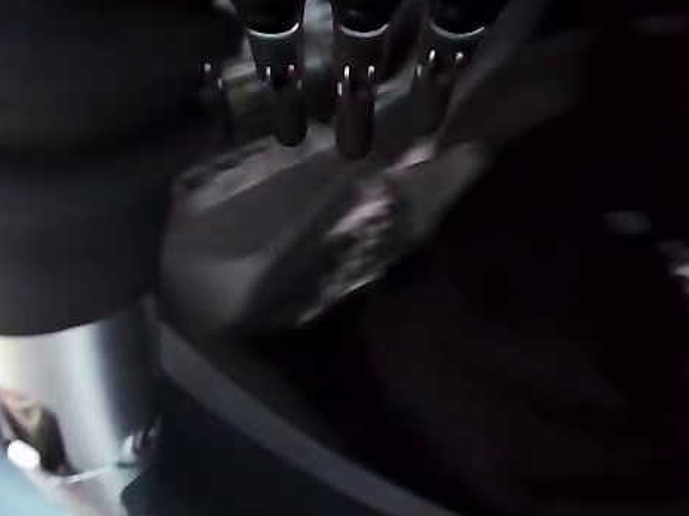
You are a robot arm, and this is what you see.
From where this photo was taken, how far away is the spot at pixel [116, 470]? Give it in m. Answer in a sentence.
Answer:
The photo places the spot at pixel [116, 470] at a depth of 0.082 meters.
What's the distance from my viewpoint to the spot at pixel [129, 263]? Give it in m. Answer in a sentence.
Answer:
Relative to the camera, the spot at pixel [129, 263] sits at a depth of 0.063 meters.
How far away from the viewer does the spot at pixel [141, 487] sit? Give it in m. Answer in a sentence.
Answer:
The spot at pixel [141, 487] has a depth from the camera of 0.088 meters.
